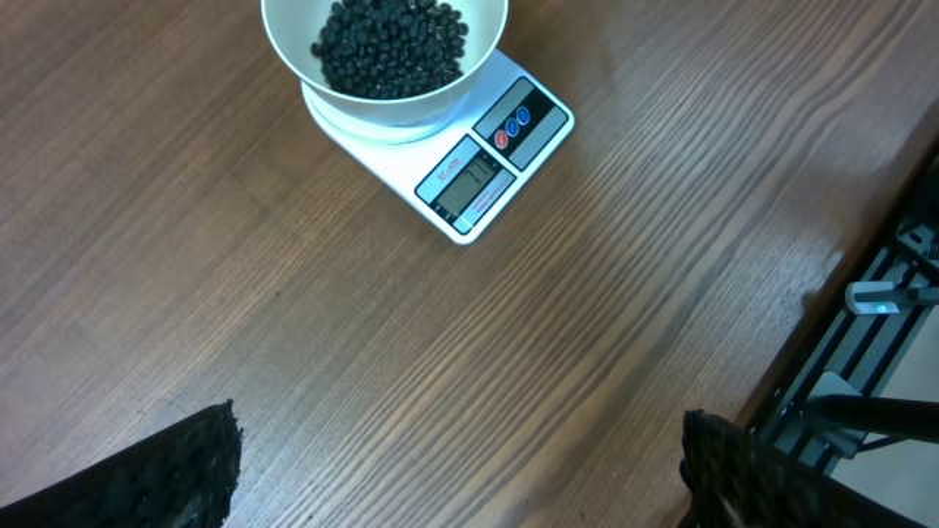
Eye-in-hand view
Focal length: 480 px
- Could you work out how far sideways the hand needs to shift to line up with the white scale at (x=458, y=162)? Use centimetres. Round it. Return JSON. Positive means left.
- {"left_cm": 1}
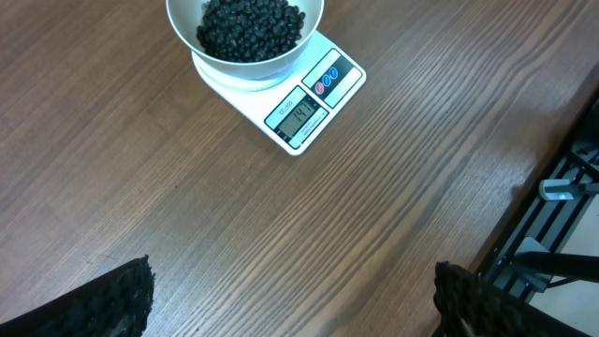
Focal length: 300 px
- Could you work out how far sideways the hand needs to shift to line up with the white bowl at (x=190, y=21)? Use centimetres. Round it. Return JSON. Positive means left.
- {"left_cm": 13}
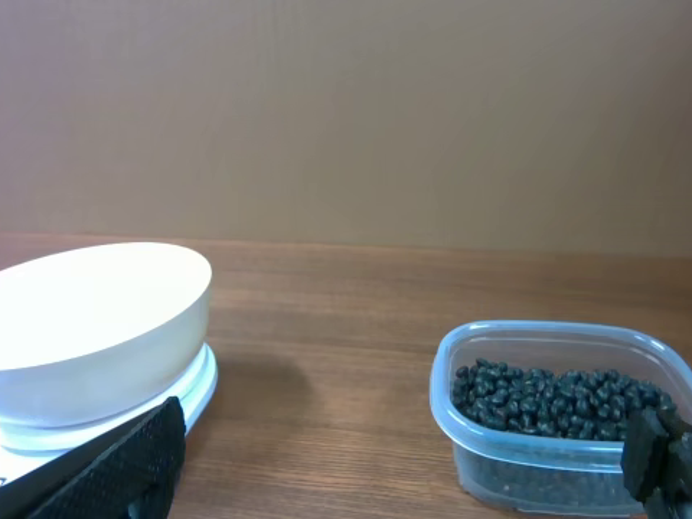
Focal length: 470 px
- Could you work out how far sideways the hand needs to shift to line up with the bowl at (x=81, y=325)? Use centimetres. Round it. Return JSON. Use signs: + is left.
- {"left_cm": 27}
